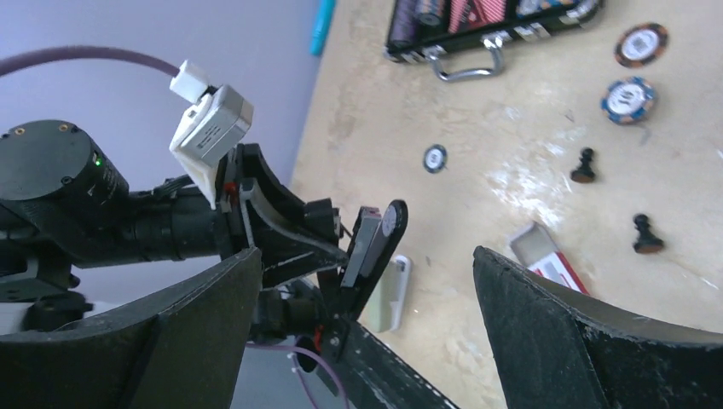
What's the left-right separation from the fingertips to the black pawn at (649, 244)? Reply in plain English. -> Seen from the wrist camera, the black pawn at (649, 244) is offset from the fingertips by 9.1 inches to the right.
In gripper-forward terms, how far away is the black pawn at (649, 244) from the tips? Reply in plain English. -> Measured along the approach axis, the fingertips are short of the black pawn at (649, 244) by 3.9 inches.
